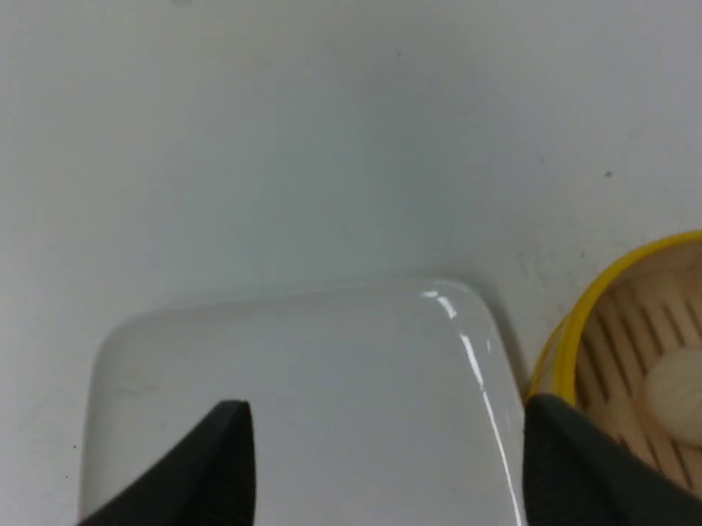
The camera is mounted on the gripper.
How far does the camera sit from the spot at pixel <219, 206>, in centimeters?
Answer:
approximately 46.4 cm
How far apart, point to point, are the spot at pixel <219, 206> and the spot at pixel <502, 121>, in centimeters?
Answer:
approximately 22.4 cm
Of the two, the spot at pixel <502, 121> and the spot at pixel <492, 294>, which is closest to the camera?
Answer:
the spot at pixel <492, 294>
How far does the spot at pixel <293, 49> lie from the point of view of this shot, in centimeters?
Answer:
approximately 54.6 cm
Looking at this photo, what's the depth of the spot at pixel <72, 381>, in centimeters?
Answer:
approximately 39.6 cm
